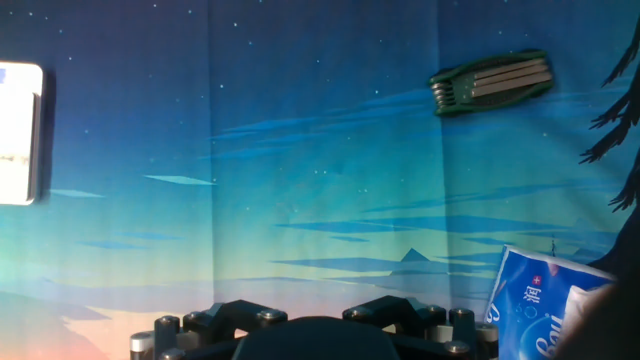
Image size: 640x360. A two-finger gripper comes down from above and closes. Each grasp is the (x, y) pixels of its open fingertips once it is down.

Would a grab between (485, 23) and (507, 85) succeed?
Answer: No

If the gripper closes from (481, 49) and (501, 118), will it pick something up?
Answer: Yes

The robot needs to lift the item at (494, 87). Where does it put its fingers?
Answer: [[478, 47], [496, 121]]

